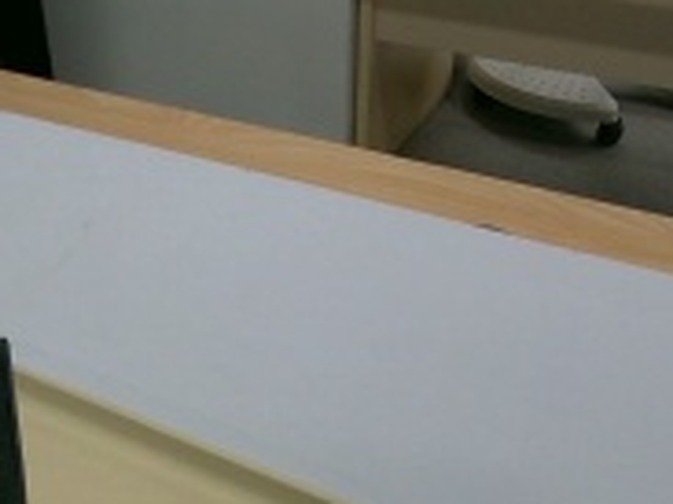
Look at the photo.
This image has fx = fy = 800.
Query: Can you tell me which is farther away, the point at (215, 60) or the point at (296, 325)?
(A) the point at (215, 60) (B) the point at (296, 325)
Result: (A)
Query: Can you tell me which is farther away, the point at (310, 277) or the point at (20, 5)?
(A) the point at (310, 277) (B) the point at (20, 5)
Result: (B)
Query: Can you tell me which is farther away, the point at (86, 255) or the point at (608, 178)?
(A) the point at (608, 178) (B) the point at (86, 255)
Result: (A)
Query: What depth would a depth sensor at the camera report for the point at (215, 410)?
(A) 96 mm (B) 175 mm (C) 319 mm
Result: (C)
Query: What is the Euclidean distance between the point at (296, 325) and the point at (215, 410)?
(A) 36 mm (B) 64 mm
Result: (B)
